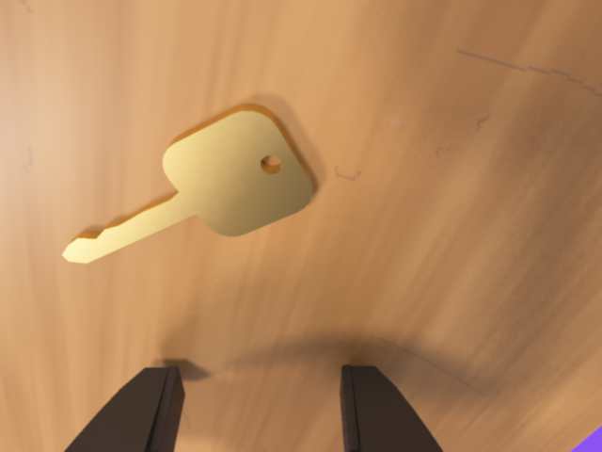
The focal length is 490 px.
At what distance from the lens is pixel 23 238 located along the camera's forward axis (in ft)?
0.35

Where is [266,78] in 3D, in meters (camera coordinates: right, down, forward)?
(-0.006, -0.025, 0.083)

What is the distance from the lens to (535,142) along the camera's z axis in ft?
0.29

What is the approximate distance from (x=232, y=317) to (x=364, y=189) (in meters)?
0.05

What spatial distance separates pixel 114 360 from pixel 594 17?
0.13m

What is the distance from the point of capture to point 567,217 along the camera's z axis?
99mm

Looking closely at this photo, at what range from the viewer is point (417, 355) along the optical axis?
0.13 meters

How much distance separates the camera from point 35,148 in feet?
0.30

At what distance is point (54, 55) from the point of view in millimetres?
81

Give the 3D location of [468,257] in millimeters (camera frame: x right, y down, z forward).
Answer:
(36, 7, 106)

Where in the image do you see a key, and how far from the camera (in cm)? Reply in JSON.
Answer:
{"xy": [216, 183], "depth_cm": 9.2}

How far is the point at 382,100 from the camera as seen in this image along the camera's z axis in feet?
0.28

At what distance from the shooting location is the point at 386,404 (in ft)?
0.38

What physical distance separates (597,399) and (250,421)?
0.10 m

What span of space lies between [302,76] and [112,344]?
3.40 inches
